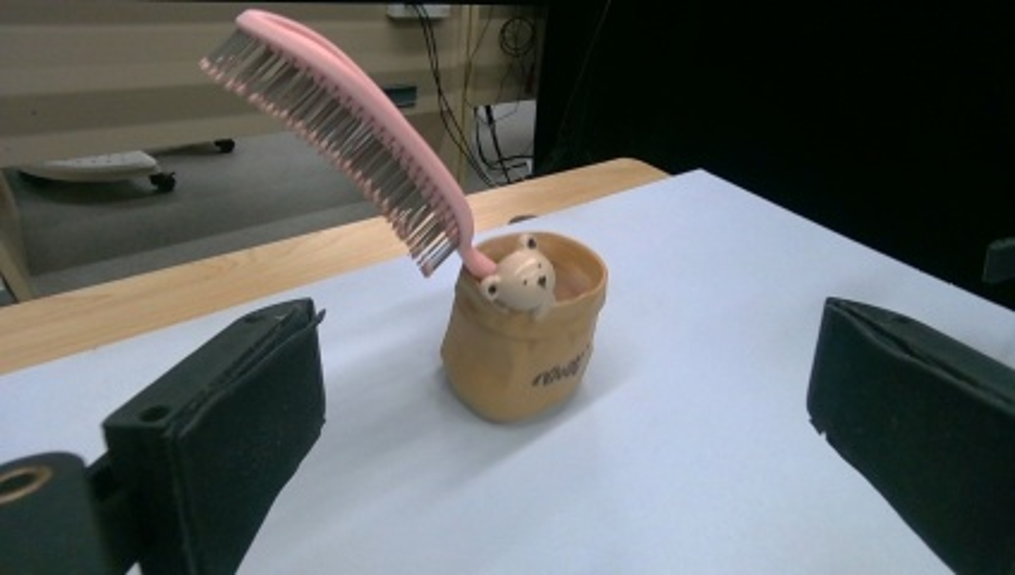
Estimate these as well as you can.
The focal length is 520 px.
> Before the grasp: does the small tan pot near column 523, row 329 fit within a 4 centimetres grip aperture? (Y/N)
N
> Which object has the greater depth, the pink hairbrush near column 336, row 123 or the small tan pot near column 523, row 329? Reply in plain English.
In this photo, of the pink hairbrush near column 336, row 123 and the small tan pot near column 523, row 329, the more distant one is the small tan pot.
